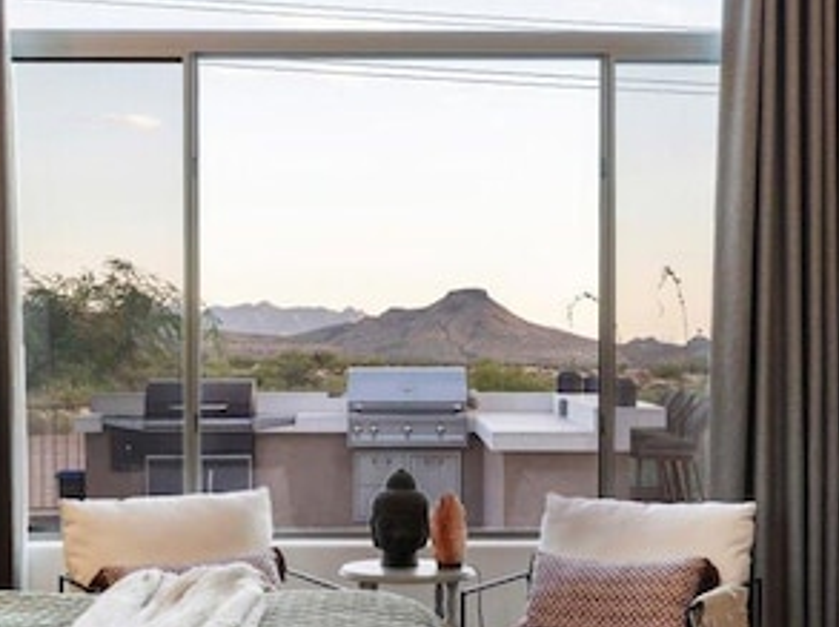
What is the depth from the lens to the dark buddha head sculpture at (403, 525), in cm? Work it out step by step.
Edge pixels: (401, 467), (401, 570)
Physical size across the line of sight ≈ 31.6 cm
Size in the image = 570 - 467 = 103 px
Focal length ≈ 1590 px
Distance = focal length · physical size / size in the image = 1590 · 31.6 / 103 = 487.8 cm
